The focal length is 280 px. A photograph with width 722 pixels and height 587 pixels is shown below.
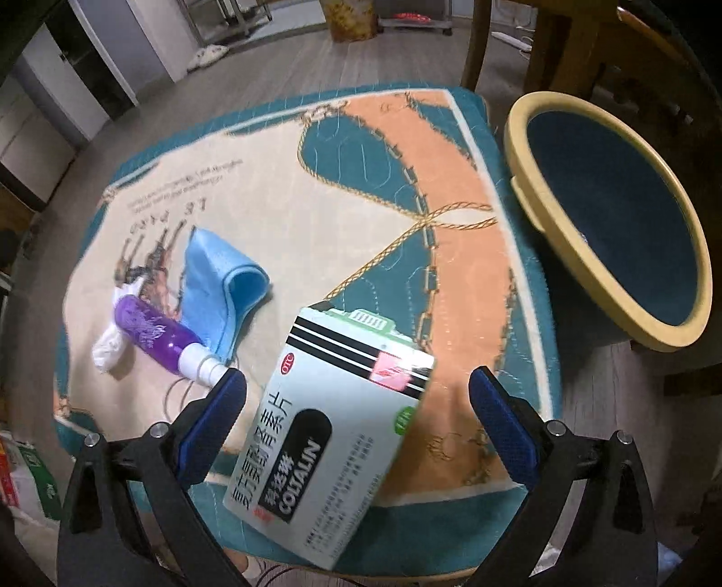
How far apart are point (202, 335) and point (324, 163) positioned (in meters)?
0.156

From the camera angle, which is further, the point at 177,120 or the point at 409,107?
the point at 177,120

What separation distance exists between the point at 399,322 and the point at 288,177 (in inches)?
5.69

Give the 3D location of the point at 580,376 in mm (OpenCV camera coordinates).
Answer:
(345, 126, 314)

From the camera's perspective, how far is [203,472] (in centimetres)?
6.4

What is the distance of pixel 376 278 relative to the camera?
162 mm

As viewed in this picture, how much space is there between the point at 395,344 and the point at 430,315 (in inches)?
1.43

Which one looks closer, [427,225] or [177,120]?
[427,225]

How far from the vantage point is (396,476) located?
0.396 ft

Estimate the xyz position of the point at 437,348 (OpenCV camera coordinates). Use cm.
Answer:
(4.3, 2.8, 14.2)

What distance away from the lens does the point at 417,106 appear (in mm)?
210

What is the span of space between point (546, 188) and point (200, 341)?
234 millimetres

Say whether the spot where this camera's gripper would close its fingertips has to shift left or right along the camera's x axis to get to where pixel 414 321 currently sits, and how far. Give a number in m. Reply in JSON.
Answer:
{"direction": "right", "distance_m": 0.030}

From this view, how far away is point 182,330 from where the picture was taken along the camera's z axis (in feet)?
0.487

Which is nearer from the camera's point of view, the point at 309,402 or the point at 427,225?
the point at 309,402

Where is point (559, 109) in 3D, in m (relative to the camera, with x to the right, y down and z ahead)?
(0.202, -0.186, 0.172)

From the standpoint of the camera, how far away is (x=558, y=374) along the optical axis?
126 mm

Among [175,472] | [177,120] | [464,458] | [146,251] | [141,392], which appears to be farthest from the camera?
[177,120]

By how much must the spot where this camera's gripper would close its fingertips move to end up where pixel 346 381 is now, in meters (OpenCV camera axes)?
(-0.006, 0.002, -0.009)

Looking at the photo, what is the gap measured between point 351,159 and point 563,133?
237mm

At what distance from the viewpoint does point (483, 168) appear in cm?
17.5

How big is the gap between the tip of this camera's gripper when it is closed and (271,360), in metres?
0.057

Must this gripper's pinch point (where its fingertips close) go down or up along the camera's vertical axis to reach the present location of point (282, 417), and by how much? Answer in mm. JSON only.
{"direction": "down", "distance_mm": 21}

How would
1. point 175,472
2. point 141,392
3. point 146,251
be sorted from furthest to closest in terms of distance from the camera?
point 146,251 > point 141,392 > point 175,472

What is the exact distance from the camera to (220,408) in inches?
3.33

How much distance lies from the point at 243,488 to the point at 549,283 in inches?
8.43

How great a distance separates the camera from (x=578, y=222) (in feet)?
0.962
